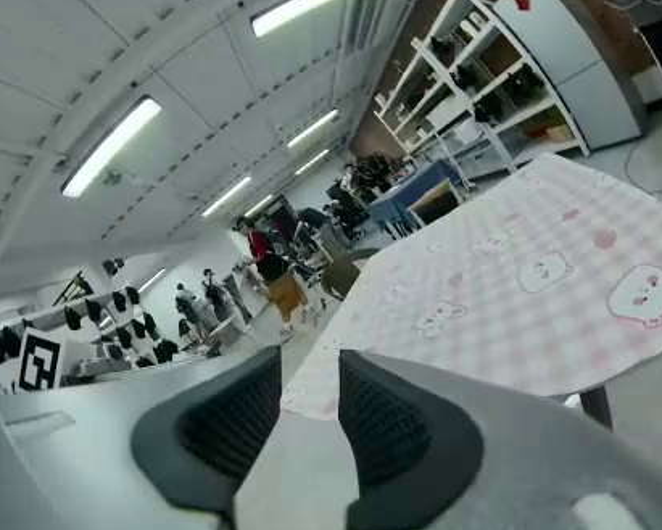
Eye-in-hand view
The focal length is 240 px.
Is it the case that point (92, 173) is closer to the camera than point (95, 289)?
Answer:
Yes.
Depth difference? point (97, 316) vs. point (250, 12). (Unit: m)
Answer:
Close to 0.51m.
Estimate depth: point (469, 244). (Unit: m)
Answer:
Depth: 0.53m.
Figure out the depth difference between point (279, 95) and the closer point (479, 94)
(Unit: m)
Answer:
It's 0.82m deeper.
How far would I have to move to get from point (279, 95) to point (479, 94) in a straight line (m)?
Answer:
Approximately 2.57m.
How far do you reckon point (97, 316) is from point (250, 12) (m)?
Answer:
Just about 3.38m.
